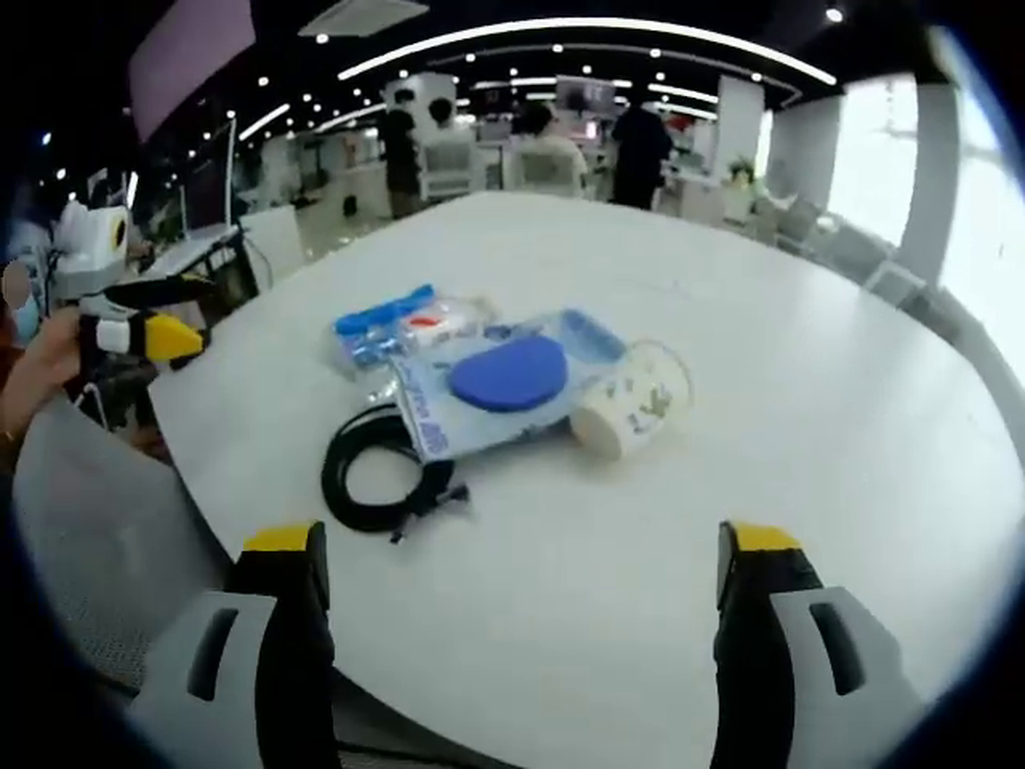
Operator: Width across the blue disc, please.
A) 162 mm
B) 99 mm
Robot: B
Operator: Tell me how far into the scene the paper cup sits, measured from the camera.
A) 114 mm
B) 32 mm
C) 214 mm
D) 60 mm
Robot: C
Operator: For this image, determine the depth of the blue disc.
A) 280 mm
B) 149 mm
Robot: A
Operator: how far apart the blue disc near (510, 377) and the paper cup near (620, 412)
A) 193 mm
B) 101 mm
Robot: B
